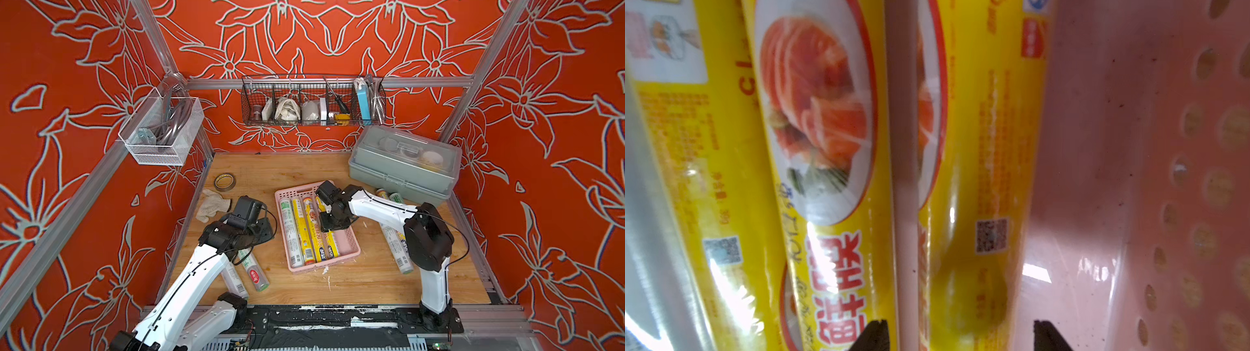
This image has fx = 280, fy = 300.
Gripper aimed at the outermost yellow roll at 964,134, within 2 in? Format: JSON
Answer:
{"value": false}
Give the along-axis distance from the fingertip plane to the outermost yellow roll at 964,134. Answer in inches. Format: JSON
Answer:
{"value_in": 0.3}
